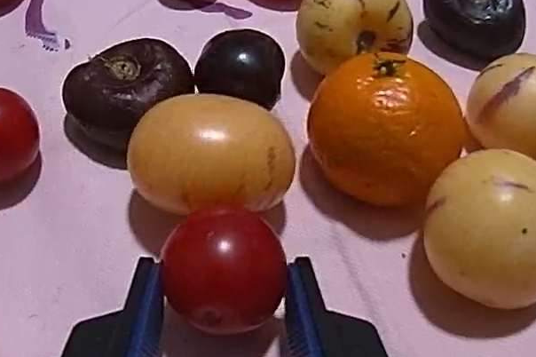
[request] How wide is the red tomato at column 222, row 263 from the gripper's point of view?
[reply] 2.7 cm
[request] Depth reading at the yellow fruit at column 498, row 231?
[reply] 11.4 cm
